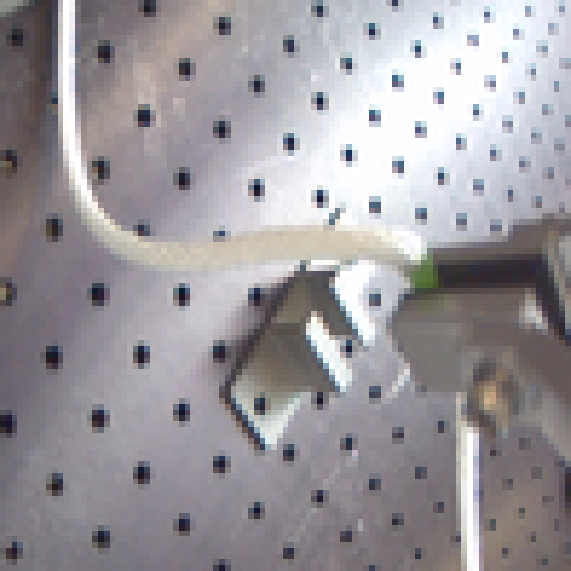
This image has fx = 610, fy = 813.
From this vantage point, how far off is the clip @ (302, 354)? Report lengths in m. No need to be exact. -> Roughly 0.25m
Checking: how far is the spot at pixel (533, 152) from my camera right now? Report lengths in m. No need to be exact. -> Roughly 0.39m
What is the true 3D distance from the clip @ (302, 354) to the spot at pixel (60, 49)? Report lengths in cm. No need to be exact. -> Roughly 13cm
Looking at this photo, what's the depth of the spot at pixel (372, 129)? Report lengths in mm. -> Roughly 298mm
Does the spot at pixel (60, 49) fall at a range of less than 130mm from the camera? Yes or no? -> No
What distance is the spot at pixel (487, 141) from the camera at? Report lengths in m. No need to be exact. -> Roughly 0.36m
